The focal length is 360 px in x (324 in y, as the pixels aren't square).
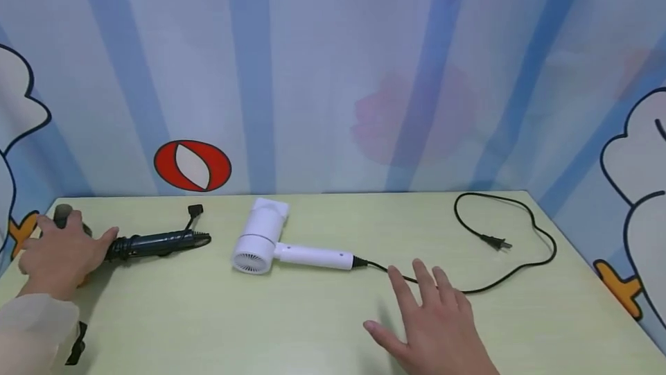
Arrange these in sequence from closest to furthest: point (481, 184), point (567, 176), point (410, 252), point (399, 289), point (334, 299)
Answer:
point (399, 289) < point (334, 299) < point (410, 252) < point (567, 176) < point (481, 184)

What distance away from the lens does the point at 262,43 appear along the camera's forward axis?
522 millimetres

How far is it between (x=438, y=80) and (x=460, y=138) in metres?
0.16

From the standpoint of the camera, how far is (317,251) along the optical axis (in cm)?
59.5

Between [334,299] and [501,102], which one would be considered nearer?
[334,299]

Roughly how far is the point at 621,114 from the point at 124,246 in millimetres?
833

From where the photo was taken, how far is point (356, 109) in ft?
2.06

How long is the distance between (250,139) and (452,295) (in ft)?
1.41

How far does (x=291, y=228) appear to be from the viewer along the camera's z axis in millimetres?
670

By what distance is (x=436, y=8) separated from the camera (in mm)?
514

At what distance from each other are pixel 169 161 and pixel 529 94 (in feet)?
2.17

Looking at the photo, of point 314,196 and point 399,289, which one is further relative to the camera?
point 314,196

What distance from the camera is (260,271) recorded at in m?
0.58

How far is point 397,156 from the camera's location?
720 millimetres

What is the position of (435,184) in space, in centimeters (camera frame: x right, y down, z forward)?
(22.4, -0.7, 80.0)

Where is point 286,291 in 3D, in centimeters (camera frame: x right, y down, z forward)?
(-7.3, 17.9, 55.4)

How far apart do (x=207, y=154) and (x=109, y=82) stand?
199 mm

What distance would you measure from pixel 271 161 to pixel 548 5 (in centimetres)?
52.6

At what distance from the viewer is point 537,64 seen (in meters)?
0.61

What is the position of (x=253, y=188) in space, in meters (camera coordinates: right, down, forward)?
(-0.165, 0.002, 0.735)

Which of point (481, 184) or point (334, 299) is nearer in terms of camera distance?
point (334, 299)

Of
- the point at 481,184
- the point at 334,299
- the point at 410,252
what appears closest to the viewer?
the point at 334,299

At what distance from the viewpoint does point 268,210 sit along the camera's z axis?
0.63 m
